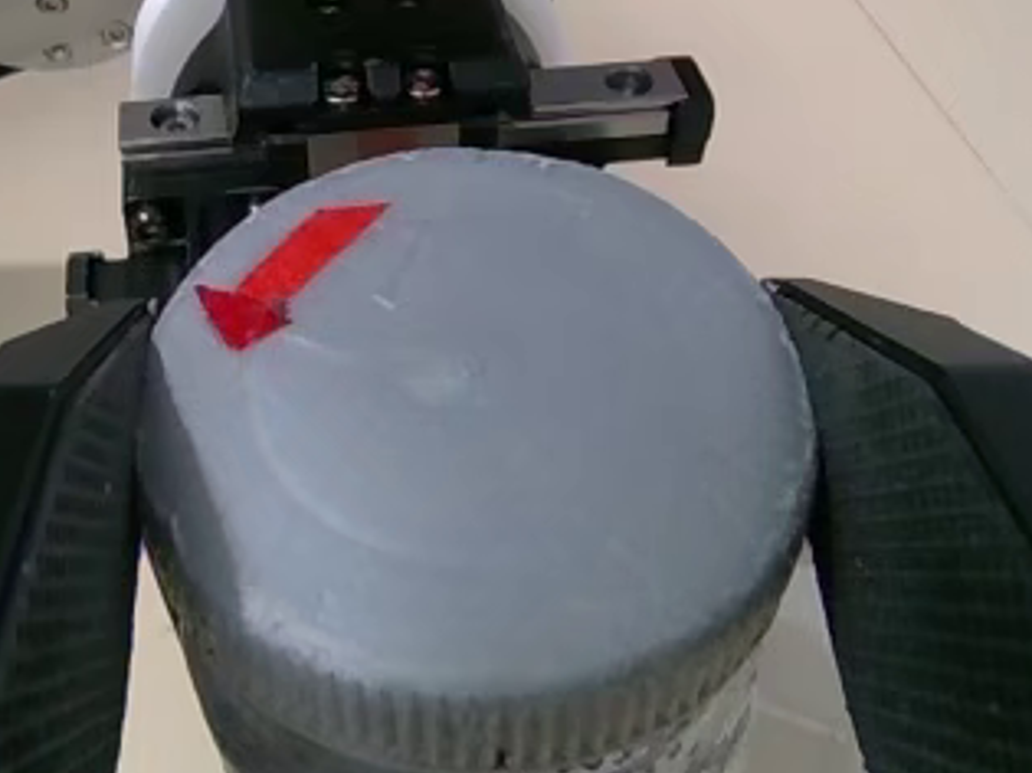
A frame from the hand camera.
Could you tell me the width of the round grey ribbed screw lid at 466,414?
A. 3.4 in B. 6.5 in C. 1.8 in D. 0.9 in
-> C
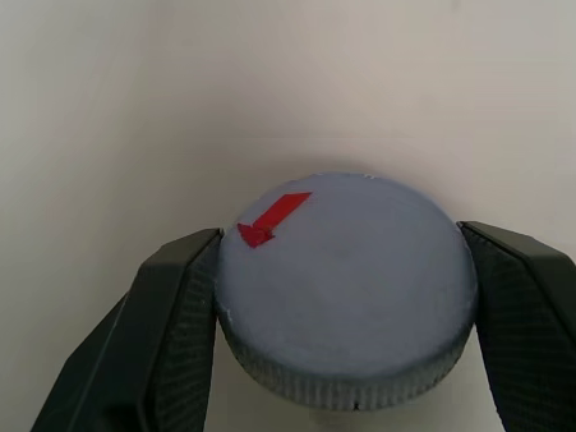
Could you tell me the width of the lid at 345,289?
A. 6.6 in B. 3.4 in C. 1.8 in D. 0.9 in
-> C
